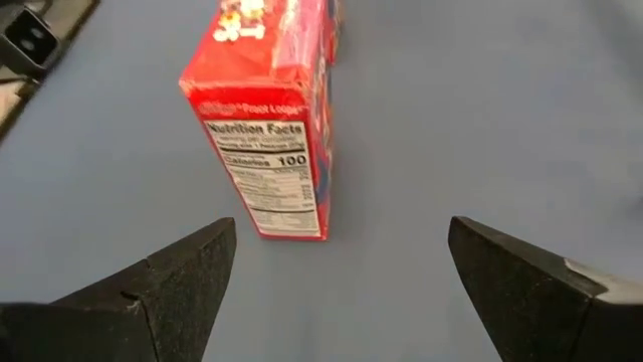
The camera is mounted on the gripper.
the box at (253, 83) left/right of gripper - left
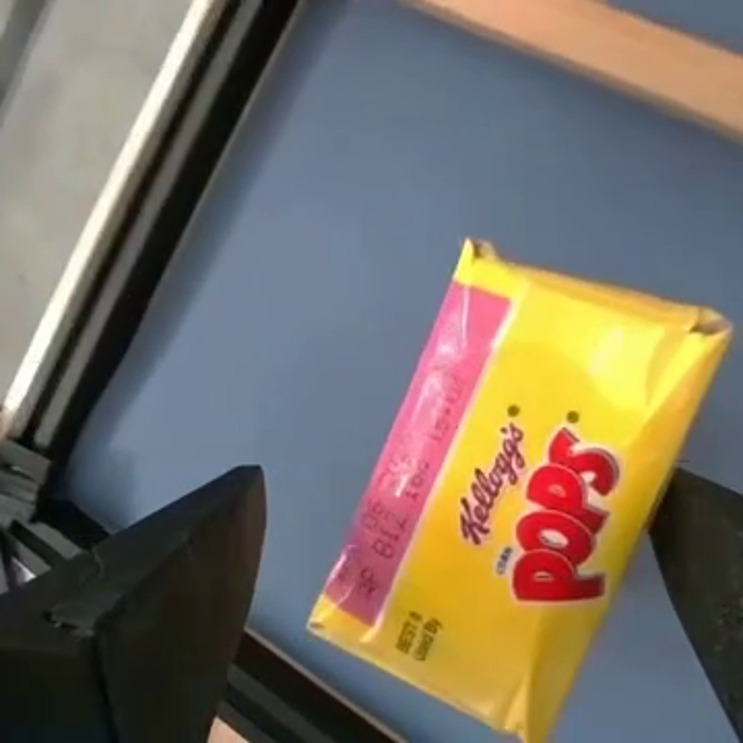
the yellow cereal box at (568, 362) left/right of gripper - right
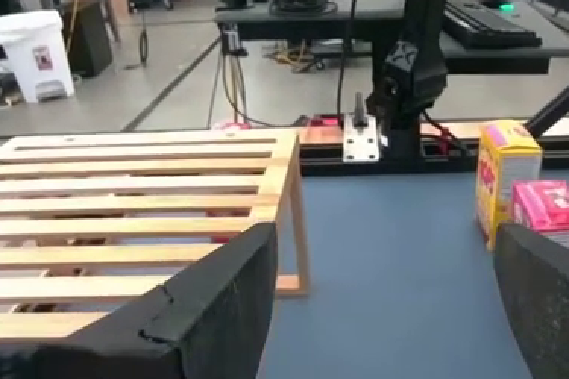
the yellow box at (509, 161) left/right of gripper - right
